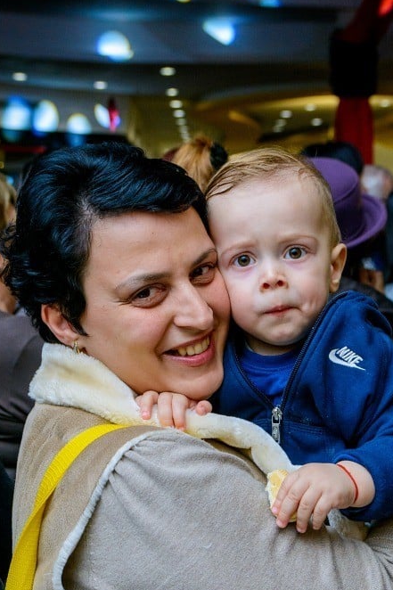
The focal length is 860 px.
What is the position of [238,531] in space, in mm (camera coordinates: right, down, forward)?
(53, 297, 1060)

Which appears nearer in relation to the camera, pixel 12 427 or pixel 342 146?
pixel 12 427

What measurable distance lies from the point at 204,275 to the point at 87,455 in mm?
376

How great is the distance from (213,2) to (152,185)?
33.8 feet

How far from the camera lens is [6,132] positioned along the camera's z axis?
1357 centimetres

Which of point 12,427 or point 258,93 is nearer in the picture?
point 12,427

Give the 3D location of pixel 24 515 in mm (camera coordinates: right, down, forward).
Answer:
(-250, 321, 1232)

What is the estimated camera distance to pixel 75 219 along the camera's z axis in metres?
1.26

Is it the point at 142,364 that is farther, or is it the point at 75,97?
the point at 75,97

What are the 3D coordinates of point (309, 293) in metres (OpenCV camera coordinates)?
(0.19, 0.00, 1.41)

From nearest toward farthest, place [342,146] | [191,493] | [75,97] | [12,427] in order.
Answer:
[191,493] < [12,427] < [342,146] < [75,97]

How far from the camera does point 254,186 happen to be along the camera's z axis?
1.43 m

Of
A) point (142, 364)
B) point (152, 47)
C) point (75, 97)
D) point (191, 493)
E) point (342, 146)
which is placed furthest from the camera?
point (75, 97)

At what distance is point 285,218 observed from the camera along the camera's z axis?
1.41 meters

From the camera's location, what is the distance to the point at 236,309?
142 cm

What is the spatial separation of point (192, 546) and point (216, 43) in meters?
11.4

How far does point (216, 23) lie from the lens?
461 inches

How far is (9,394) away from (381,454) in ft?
5.00

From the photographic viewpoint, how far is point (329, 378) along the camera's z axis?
1327mm

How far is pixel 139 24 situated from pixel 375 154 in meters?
10.2

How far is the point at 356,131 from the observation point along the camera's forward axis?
1088 cm

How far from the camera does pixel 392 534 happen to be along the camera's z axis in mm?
1200

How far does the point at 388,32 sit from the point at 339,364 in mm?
11422
